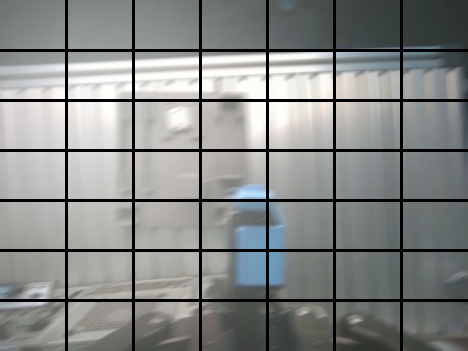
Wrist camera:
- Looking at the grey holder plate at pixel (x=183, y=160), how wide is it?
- 8.0 inches
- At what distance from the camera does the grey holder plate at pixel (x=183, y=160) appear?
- 18.4 inches
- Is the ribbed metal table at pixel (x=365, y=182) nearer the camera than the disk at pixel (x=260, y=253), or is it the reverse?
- The disk
